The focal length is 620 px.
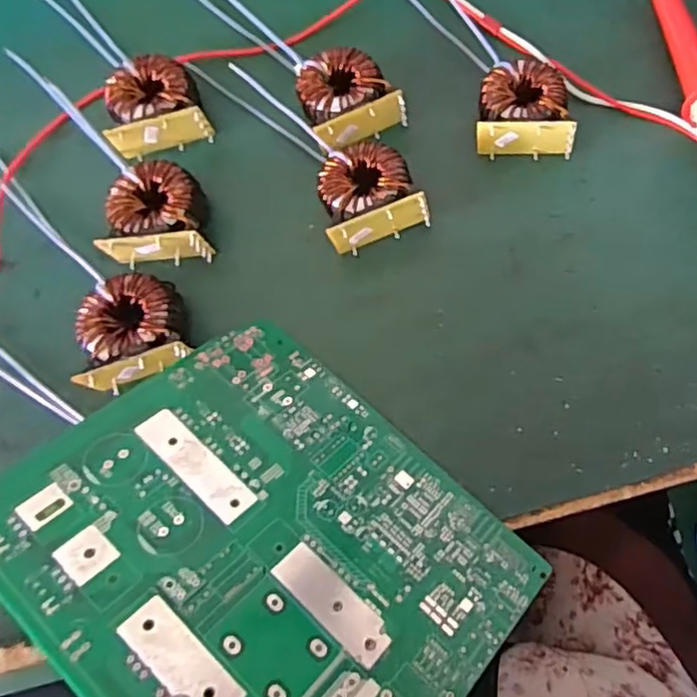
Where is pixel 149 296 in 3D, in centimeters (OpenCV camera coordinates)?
(-13.8, -3.8, 47.9)

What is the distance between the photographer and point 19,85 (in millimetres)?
636

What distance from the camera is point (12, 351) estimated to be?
0.520 metres

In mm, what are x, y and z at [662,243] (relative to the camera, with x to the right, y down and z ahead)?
(240, -80, 438)

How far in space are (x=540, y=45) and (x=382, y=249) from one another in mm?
239

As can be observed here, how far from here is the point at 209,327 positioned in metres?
0.499

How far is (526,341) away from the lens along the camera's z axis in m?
0.448

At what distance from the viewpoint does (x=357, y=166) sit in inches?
19.01

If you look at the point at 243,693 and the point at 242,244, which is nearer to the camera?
the point at 243,693

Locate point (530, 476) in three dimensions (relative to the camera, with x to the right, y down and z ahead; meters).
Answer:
(0.128, 0.089, 0.418)

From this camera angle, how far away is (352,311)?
1.591 feet

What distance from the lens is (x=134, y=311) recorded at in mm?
478

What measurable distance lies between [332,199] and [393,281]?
0.077 m

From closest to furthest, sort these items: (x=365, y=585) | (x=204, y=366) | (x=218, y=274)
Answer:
(x=365, y=585) < (x=204, y=366) < (x=218, y=274)

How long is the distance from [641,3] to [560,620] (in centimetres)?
55.4

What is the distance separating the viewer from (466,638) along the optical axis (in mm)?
368

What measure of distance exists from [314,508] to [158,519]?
91 mm

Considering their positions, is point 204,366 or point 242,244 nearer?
point 204,366

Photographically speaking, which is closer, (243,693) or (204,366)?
(243,693)

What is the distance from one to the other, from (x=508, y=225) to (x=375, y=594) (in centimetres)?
28.7

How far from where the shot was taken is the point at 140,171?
51.1cm

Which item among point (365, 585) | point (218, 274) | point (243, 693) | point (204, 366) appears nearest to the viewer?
point (243, 693)

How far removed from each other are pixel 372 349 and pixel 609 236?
0.203 meters
